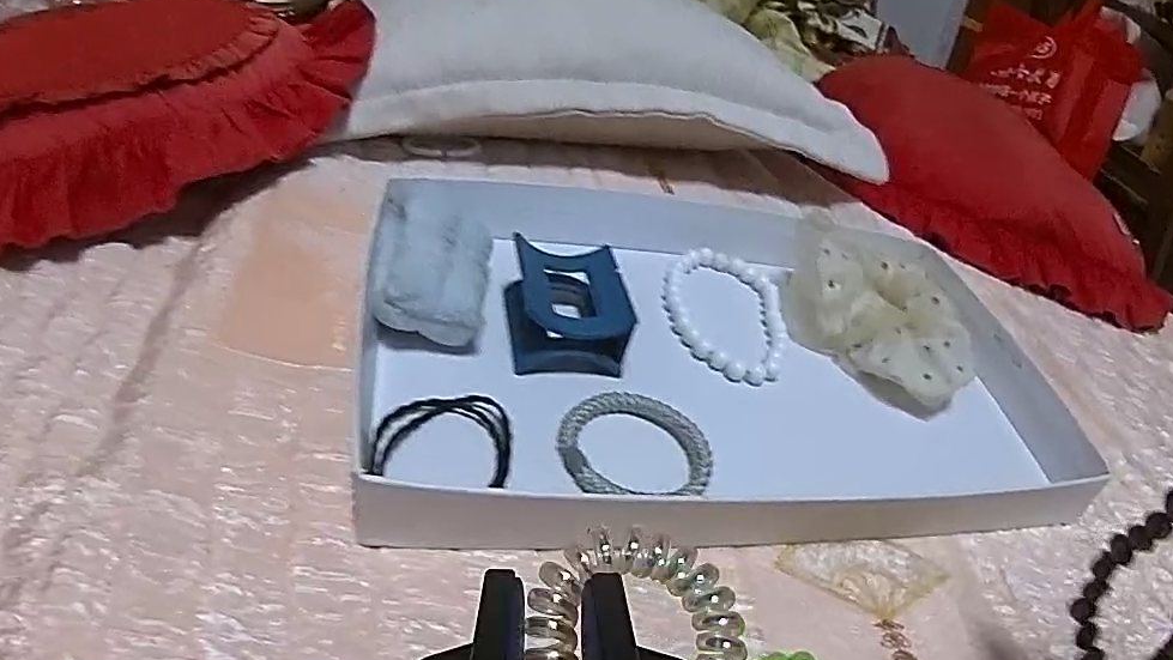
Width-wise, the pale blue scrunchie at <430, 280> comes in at 4.9 cm.
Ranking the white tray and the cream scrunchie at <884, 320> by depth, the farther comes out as the cream scrunchie.
